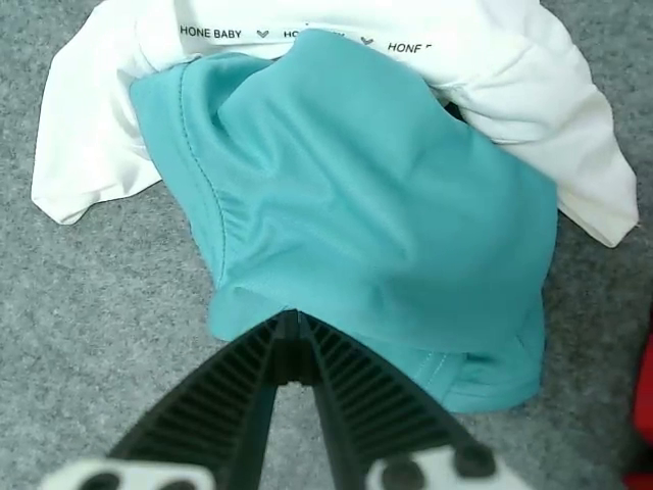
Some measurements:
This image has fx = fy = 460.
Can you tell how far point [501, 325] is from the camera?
20.0 cm
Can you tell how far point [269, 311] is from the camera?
20.3 cm
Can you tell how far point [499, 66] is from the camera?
18.3 cm
